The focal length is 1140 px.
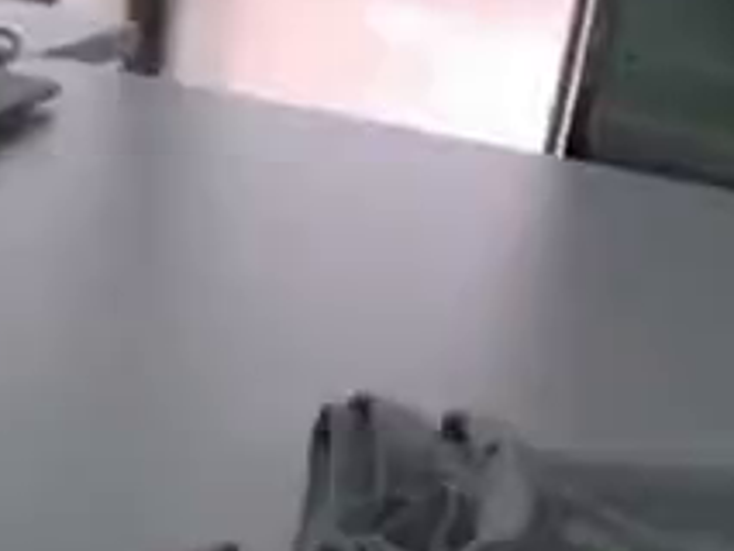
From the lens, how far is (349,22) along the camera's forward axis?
1.767 metres

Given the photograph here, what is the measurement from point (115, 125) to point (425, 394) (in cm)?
30.1

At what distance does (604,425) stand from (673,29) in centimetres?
125.9

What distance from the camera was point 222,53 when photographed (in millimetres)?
1835

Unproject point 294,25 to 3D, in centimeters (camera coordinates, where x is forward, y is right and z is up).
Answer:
(179.1, -11.4, 39.0)

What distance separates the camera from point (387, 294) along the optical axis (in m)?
0.399

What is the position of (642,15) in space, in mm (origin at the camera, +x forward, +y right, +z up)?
(1484, 357, 337)

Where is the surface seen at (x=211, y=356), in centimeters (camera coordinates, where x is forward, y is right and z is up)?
(32.6, -4.5, -2.3)

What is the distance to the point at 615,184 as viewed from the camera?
2.014ft

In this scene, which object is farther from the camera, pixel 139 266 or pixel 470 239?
pixel 470 239

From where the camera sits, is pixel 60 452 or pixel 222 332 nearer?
pixel 60 452

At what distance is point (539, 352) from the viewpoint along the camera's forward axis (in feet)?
1.205

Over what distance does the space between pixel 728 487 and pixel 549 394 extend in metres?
0.082

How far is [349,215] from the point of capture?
19.16 inches

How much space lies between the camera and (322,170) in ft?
1.802

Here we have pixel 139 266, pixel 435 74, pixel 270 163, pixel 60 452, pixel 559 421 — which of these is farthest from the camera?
pixel 435 74

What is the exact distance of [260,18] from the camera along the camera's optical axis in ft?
5.909

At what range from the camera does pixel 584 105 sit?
107.4cm

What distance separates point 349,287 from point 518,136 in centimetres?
138.8

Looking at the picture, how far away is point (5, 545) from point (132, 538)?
0.025 m

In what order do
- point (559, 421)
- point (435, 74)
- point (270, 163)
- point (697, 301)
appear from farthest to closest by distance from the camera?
1. point (435, 74)
2. point (270, 163)
3. point (697, 301)
4. point (559, 421)

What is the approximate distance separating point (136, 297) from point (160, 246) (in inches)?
2.08
